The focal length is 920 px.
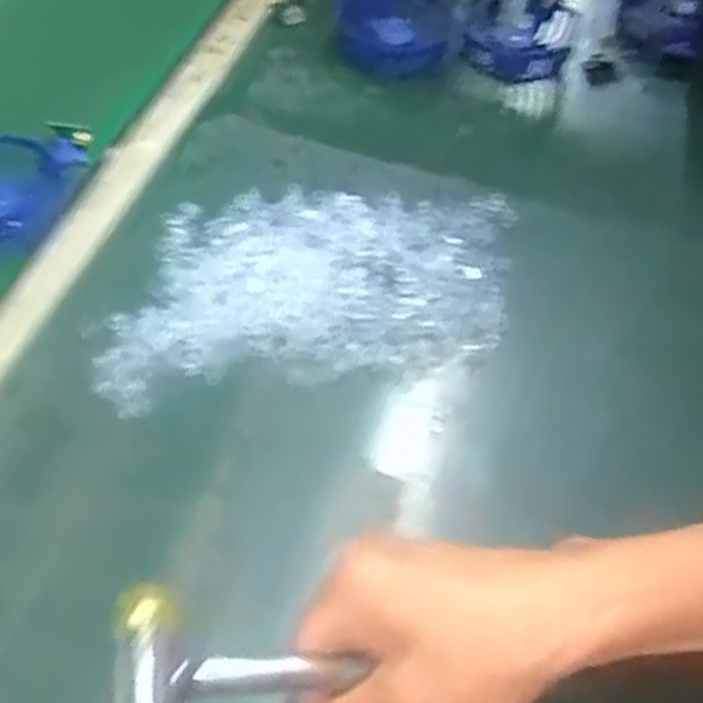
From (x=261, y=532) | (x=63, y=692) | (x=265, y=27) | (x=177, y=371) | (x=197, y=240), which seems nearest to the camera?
(x=63, y=692)

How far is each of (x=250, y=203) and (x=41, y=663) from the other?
0.287 meters

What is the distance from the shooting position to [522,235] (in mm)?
580

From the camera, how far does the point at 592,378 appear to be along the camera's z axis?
0.527 metres

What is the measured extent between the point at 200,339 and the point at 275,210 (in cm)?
10.7

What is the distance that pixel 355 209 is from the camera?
566 millimetres

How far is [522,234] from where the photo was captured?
0.581 m

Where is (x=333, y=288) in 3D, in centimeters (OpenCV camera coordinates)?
(-1.1, -3.6, 52.5)

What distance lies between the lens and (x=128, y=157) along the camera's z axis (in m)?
0.601

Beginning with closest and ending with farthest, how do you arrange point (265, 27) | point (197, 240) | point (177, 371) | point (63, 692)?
1. point (63, 692)
2. point (177, 371)
3. point (197, 240)
4. point (265, 27)

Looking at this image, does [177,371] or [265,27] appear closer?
[177,371]

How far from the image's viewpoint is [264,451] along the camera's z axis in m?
0.471

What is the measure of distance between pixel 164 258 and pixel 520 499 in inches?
9.38

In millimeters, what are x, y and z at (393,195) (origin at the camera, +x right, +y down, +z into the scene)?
(27, -99, 580)

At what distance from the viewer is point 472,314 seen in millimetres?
530

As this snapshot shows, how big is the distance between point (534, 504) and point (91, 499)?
21.8 centimetres

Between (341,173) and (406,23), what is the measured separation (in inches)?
6.37

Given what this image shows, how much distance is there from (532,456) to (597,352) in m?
0.085

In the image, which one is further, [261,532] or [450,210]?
[450,210]

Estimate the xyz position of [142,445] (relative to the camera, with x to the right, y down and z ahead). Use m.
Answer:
(-0.106, 0.047, 0.468)

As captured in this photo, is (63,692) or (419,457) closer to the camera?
(63,692)

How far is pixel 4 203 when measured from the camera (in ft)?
1.810

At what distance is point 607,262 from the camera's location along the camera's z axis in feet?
1.928
